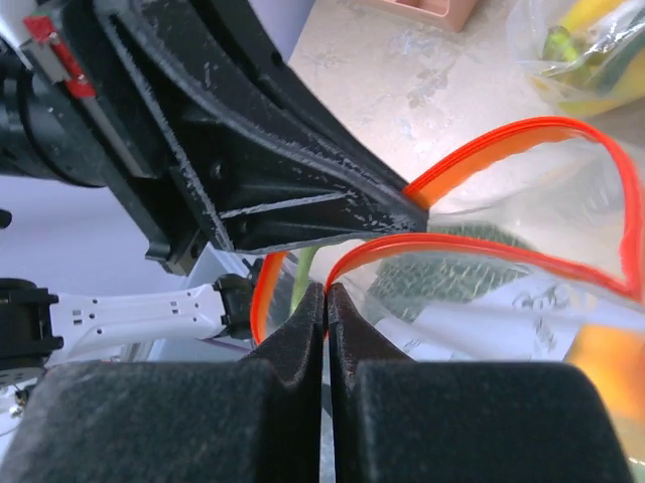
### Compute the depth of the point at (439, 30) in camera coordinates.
Estimated at 51.0 cm.

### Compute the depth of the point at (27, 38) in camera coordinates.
Estimated at 9.6 cm.

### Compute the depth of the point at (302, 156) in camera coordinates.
Estimated at 13.1 cm.

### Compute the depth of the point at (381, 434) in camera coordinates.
Estimated at 3.1 cm.

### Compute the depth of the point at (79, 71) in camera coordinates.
Estimated at 9.9 cm.

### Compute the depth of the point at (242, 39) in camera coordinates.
Estimated at 12.4 cm.

